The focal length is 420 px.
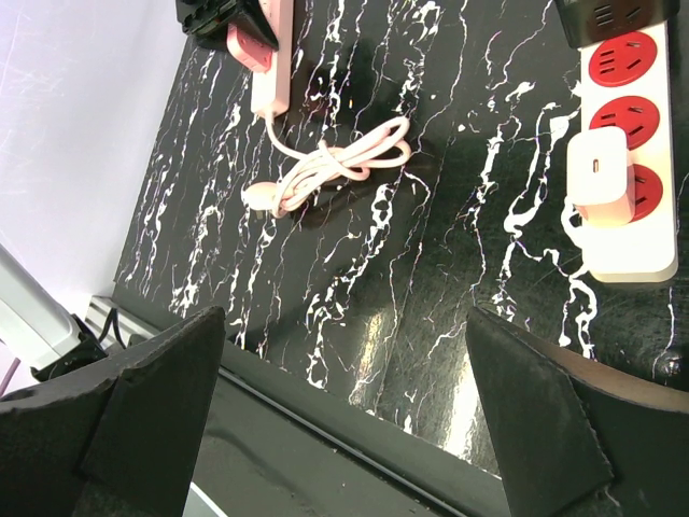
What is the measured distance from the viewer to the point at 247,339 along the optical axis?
1.570ft

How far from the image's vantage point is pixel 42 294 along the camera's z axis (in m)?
0.439

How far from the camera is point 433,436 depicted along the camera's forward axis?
320 millimetres

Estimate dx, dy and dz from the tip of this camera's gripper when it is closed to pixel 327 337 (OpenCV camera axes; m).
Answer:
(-0.018, 0.052, 0.256)

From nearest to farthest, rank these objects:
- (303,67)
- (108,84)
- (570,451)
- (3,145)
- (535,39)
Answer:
(570,451) → (535,39) → (303,67) → (3,145) → (108,84)

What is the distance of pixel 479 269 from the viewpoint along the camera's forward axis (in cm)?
32.5

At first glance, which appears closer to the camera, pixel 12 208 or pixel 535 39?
pixel 535 39

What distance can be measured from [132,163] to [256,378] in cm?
54.6

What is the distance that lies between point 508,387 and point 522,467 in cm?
1.9

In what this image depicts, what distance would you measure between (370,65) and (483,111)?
156mm

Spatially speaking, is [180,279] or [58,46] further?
[58,46]

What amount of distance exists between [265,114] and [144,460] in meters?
0.488

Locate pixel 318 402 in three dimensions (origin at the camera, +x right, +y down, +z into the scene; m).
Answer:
(-0.029, 0.132, 0.401)

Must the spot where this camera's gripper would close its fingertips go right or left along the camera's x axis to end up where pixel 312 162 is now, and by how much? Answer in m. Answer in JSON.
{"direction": "left", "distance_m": 0.034}

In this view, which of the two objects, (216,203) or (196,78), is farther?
(196,78)

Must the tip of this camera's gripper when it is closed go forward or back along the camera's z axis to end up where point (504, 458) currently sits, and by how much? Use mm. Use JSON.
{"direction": "back", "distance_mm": 35}

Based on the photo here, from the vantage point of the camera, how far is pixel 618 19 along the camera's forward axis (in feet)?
0.836

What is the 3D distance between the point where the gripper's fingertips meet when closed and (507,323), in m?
0.055

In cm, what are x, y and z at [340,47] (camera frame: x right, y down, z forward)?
(-0.9, -24.8, 48.4)

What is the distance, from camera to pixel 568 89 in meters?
0.310

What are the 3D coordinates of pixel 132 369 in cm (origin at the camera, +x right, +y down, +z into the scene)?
(-4.7, 2.3, 9.0)

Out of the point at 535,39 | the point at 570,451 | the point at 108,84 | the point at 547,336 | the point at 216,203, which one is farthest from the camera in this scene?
the point at 108,84

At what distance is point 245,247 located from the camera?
51.6cm

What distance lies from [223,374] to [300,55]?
0.404 meters

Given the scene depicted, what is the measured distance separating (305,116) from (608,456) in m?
0.485

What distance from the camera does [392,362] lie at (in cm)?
35.6

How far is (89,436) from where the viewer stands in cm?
7.3
